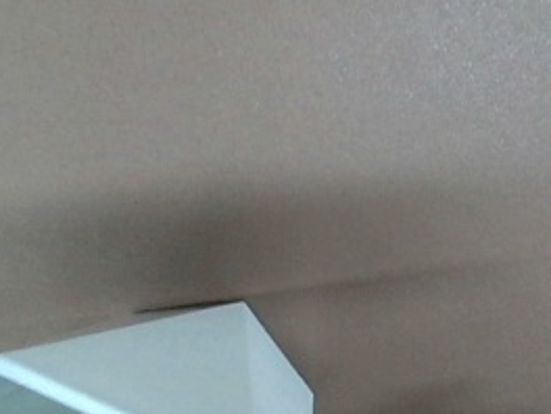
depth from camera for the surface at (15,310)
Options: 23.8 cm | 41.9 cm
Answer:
23.8 cm
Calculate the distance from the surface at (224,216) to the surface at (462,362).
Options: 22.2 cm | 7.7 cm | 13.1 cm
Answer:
7.7 cm
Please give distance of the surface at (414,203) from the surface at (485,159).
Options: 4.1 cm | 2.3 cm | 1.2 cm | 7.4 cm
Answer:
2.3 cm
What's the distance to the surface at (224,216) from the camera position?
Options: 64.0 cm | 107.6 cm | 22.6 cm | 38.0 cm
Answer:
22.6 cm
